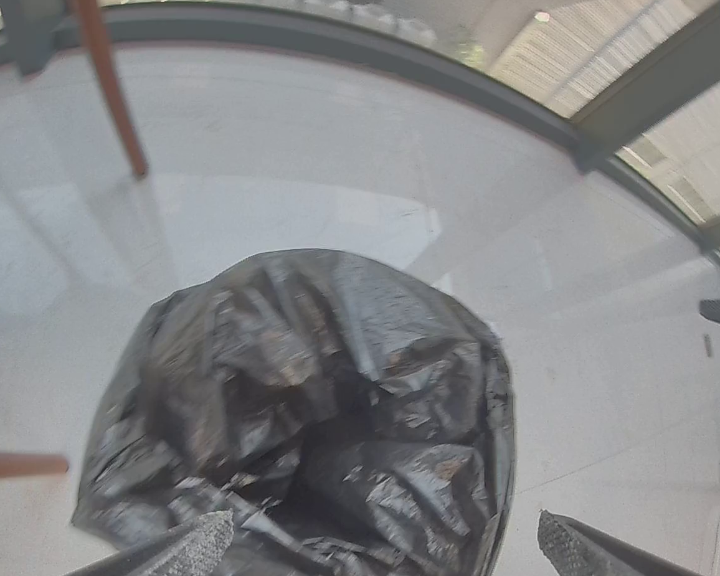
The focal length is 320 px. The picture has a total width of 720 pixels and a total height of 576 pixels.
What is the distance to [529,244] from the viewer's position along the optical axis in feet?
2.36

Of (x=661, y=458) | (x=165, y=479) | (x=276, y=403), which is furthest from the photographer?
(x=661, y=458)

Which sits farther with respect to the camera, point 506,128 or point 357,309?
point 506,128

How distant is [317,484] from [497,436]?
118 mm

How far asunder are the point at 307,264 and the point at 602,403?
794 millimetres

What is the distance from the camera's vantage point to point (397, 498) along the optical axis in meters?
0.15

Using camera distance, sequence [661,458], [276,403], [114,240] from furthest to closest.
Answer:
[661,458], [114,240], [276,403]

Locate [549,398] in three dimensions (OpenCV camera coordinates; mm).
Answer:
(384, 208, 568)

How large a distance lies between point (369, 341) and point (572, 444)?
0.64m

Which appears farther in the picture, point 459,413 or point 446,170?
point 446,170

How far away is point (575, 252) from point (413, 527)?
2.911 ft

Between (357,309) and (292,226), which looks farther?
(292,226)

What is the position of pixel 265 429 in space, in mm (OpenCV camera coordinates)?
(-56, 79, 170)

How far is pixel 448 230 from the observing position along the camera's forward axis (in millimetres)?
631

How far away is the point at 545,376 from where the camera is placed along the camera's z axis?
0.59 m

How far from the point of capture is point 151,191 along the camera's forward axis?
45.4 centimetres

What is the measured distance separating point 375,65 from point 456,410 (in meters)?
0.84

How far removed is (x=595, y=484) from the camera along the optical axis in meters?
0.53

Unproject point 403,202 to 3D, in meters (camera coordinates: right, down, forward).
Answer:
(0.080, -0.163, 0.618)

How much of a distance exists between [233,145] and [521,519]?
2.723 feet

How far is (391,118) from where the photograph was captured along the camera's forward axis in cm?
71.5

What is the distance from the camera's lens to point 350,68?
74.5cm

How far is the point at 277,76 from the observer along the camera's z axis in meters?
0.65
